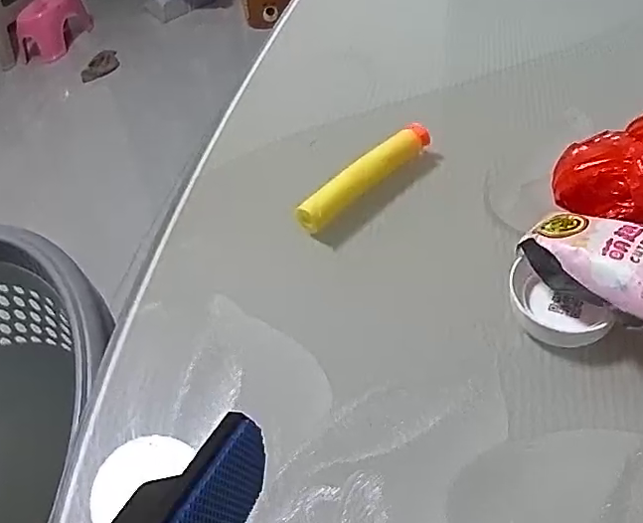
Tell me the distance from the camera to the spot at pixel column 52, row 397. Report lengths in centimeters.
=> 38.5 centimetres
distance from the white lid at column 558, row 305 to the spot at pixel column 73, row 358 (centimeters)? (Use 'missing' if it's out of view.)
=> 29.7 centimetres
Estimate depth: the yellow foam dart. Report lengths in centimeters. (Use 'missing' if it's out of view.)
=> 24.9 centimetres
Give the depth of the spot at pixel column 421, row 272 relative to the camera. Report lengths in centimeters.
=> 22.4 centimetres
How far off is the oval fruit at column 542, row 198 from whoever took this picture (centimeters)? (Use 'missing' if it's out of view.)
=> missing
